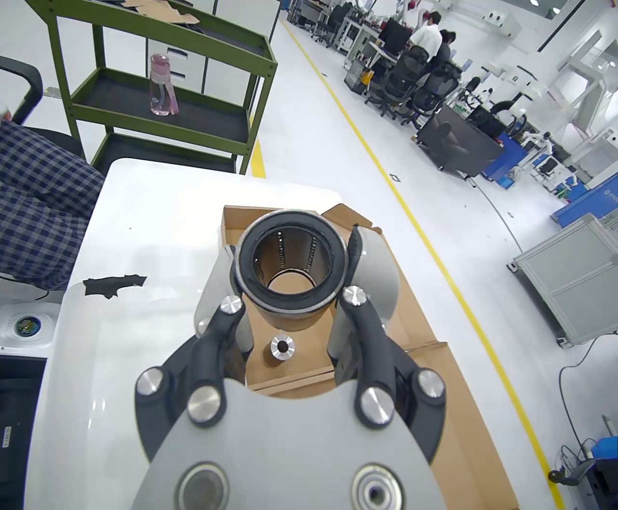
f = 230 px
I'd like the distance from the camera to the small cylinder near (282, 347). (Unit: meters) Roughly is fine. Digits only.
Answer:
0.35
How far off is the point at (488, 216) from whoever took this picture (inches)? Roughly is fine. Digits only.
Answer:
109
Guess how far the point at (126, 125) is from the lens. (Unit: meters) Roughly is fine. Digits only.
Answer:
0.78
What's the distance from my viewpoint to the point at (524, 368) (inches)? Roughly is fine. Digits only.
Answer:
57
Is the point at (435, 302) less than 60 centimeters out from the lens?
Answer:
No.
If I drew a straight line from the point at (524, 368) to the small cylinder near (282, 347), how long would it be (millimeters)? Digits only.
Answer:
1993
